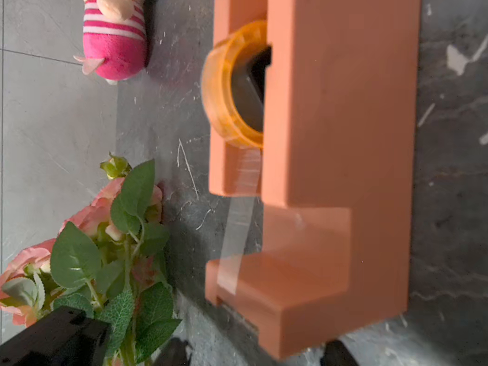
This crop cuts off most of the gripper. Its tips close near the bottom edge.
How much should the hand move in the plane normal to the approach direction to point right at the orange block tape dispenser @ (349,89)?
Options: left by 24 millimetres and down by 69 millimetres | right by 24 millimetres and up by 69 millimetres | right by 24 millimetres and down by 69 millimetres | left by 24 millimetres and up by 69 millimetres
right by 24 millimetres and up by 69 millimetres
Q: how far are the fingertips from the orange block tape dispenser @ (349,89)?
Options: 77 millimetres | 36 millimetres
77 millimetres
